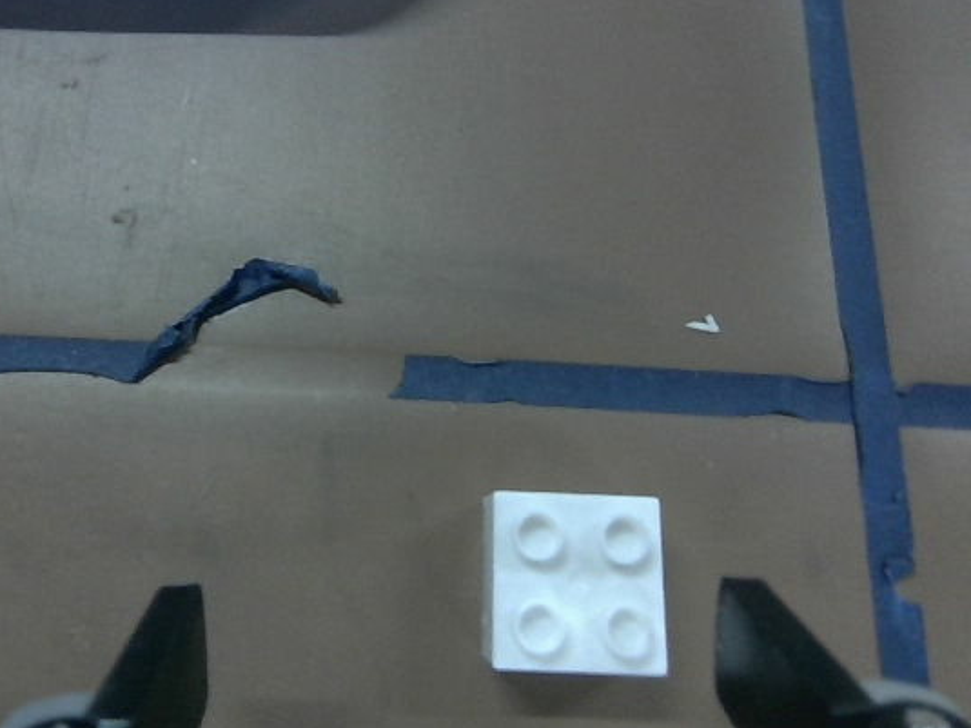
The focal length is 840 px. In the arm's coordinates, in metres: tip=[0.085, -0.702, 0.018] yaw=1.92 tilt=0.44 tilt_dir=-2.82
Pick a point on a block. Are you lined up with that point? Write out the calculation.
Block: at (574, 594)
Spot straight below the gripper: (452, 608)
Gap right in the image ≈ 0.021 m
Gap up in the image ≈ 0.002 m
Image right, in the arm's axes = (cos(yaw), sin(yaw)) = (cos(1.92), sin(1.92)) = (-0.342, 0.940)
Image up, in the arm's axes = (-sin(yaw), cos(yaw)) = (-0.940, -0.342)
Move = gap right · image right + gap up · image up = 0.021 · (-0.342, 0.940) + 0.002 · (-0.940, -0.342) = (-0.009, 0.019) m
Goal = tip + move = (0.085, -0.702) + (-0.009, 0.019) = (0.076, -0.683) m
Distance to move = √((-0.009)² + 0.019²) = 0.021 m
Lined up (within 0.02 m)? 0.021 ≥ 0.02, so no
